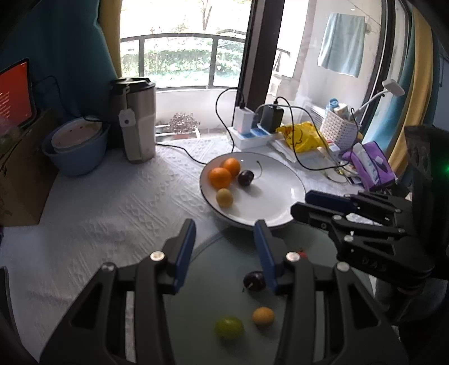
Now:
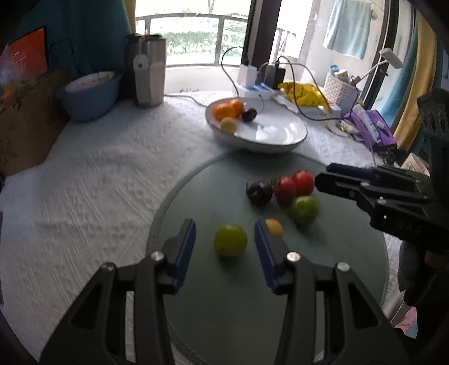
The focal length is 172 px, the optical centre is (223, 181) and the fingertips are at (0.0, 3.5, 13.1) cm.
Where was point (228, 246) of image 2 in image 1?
[227, 335]
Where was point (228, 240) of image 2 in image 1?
[227, 331]
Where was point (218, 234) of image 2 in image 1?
[218, 326]
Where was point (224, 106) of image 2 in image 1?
[220, 171]
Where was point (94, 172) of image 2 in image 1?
[93, 249]
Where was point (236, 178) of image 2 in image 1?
[234, 262]
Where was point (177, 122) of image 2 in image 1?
[171, 186]
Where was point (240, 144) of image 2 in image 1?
[237, 226]
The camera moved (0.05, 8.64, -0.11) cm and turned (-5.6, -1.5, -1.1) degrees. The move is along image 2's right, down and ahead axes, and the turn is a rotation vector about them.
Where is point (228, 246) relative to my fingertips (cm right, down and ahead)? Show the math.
Same point in image 1: (227, 335)
Lens distortion: too large to triangulate
Estimated depth ≈ 13.3 cm
Right of the camera ≈ 0.4 cm
Down from the camera ≈ 5.3 cm
Offset = (right, down, depth) - fingertips = (0.4, 5.3, 13.3) - (0.0, 3.5, 13.1) = (0.4, 1.8, 0.2) cm
Between the fingers? maybe
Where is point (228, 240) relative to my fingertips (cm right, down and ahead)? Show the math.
Same point in image 1: (227, 331)
Lens distortion: too large to triangulate
Estimated depth ≈ 13.3 cm
Right of the camera ≈ 0.4 cm
Down from the camera ≈ 4.8 cm
Offset = (right, down, depth) - fingertips = (0.4, 4.8, 13.3) - (0.0, 3.5, 13.1) = (0.4, 1.3, 0.2) cm
Between the fingers? maybe
